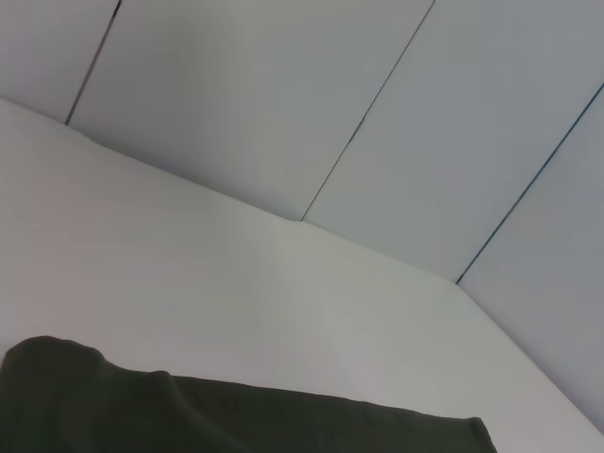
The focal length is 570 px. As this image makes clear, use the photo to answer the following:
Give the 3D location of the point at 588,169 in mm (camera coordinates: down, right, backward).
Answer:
(-111, 528, -1049)

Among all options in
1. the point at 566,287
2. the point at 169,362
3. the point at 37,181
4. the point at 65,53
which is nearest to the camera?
the point at 169,362

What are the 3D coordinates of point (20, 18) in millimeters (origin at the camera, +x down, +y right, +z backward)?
(-258, -335, -705)

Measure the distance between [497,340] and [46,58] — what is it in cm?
83.0

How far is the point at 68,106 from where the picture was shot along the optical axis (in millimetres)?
773

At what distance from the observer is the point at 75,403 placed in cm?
36.8

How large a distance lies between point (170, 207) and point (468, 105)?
559 millimetres

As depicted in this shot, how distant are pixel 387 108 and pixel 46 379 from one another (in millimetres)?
718

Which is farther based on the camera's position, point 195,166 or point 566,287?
point 566,287

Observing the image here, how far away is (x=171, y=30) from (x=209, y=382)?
1.672ft

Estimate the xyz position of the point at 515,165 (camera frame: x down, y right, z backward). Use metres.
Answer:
(-0.123, 0.417, -1.100)

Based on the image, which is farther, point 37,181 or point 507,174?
point 507,174

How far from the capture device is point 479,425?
25.70 inches

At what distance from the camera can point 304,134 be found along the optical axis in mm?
914

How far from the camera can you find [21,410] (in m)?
0.342

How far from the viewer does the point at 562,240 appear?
1.051 meters

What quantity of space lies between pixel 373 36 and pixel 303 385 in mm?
567

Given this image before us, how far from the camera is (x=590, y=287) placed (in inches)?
38.94

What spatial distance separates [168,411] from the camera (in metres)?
0.410

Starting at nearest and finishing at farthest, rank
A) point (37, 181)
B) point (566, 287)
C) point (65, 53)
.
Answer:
point (37, 181) < point (65, 53) < point (566, 287)

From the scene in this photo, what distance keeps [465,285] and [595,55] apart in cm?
48.9

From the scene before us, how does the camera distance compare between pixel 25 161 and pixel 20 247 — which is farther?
pixel 25 161

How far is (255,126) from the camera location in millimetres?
878
